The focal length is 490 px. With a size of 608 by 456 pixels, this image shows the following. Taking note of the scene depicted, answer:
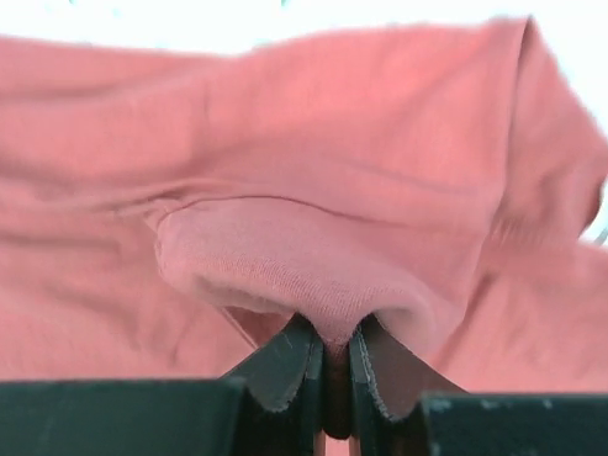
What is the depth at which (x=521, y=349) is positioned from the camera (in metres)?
0.261

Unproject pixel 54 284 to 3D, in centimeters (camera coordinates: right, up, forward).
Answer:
(-10.0, -2.3, 20.2)

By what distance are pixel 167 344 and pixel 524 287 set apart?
18.5 cm

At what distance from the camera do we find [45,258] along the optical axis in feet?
0.658

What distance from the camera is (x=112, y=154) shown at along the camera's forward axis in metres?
0.190

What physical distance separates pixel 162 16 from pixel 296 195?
11.1 centimetres

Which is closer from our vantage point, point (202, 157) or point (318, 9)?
point (202, 157)

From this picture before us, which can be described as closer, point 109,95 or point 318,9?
point 109,95

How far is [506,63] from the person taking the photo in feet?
0.596

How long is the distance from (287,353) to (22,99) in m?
0.158

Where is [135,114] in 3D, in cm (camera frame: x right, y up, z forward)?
(-6.2, 4.2, 18.6)

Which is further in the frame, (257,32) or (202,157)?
(257,32)

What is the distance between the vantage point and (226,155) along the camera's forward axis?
19.2 cm

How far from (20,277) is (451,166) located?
0.177m

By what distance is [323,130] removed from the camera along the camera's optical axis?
19.0cm

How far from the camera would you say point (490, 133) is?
18.3 cm

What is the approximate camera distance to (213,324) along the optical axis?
21.5cm
